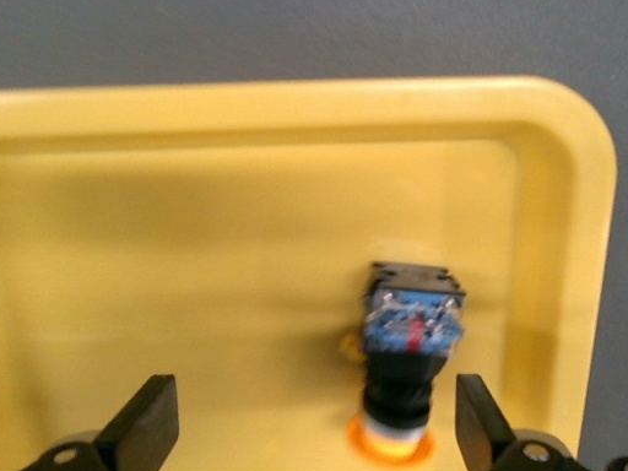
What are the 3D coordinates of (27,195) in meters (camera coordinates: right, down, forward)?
(-0.113, -0.016, 0.191)

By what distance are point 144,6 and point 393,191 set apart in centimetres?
11.6

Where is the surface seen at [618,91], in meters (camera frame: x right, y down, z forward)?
(0.120, -0.057, 0.178)

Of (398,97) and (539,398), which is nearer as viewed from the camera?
(398,97)

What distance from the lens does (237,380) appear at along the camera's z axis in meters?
0.218

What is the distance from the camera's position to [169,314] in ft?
0.680

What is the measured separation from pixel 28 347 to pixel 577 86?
25.3 cm

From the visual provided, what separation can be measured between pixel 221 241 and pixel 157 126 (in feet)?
0.186

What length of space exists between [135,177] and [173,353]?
0.079m

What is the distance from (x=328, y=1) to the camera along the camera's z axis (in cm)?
17.1

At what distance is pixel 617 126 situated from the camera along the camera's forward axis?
18.3cm

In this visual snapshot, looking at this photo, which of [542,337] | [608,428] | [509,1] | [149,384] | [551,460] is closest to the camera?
[551,460]

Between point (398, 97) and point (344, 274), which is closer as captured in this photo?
point (398, 97)

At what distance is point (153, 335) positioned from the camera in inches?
8.29

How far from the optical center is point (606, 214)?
0.162 metres

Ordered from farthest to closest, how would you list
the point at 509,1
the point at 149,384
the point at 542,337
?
1. the point at 542,337
2. the point at 509,1
3. the point at 149,384

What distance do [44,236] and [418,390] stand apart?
0.162m

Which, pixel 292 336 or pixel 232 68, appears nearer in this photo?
pixel 232 68

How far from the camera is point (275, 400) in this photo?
0.222 metres

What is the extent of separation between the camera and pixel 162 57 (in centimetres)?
17.7

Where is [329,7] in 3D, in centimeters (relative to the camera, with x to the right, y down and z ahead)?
(0.6, -8.3, 17.1)

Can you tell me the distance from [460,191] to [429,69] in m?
0.050

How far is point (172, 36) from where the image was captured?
0.175 m
